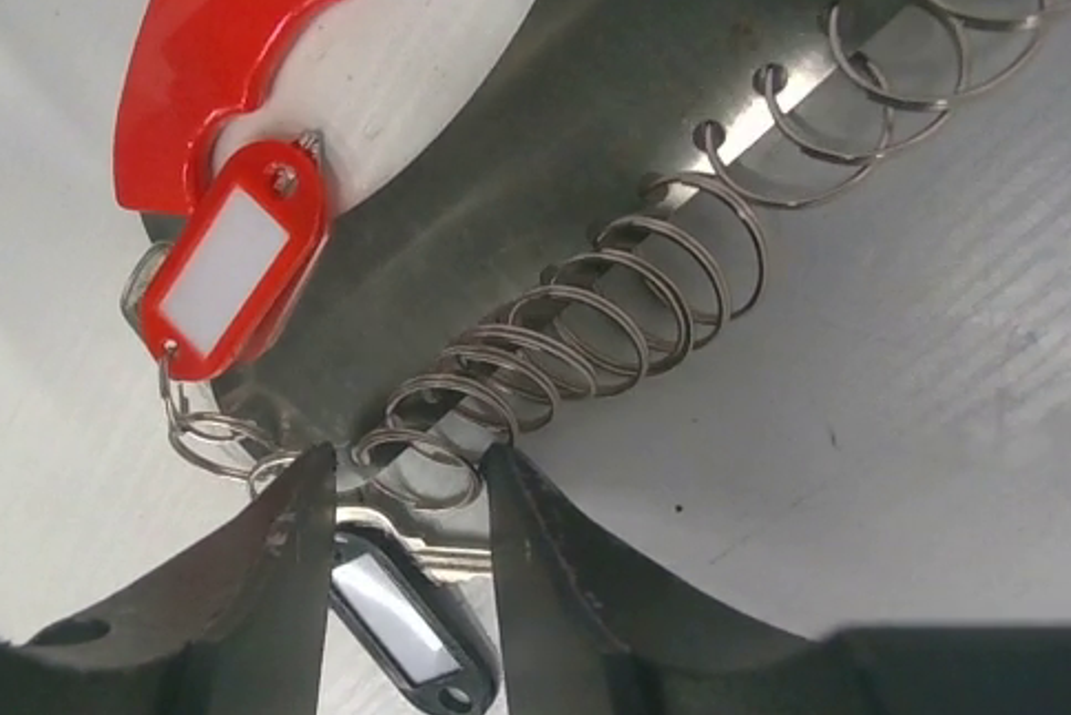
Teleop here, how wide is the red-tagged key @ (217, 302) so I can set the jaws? 0.9 in
